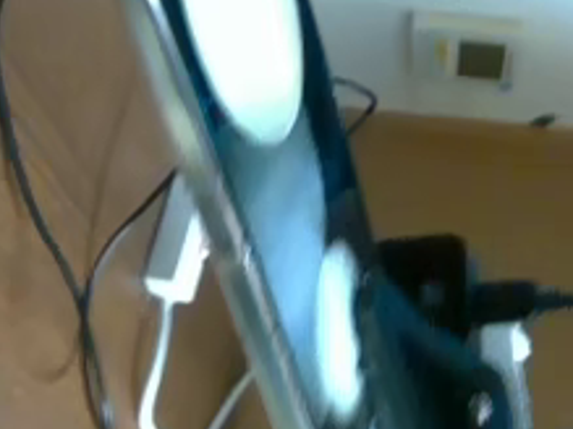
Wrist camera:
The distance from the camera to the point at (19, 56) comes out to 0.420 meters.
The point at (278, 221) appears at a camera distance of 0.159 meters.
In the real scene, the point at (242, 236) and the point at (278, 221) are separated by 0.017 meters, point to point.
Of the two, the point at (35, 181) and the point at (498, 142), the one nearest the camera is the point at (35, 181).
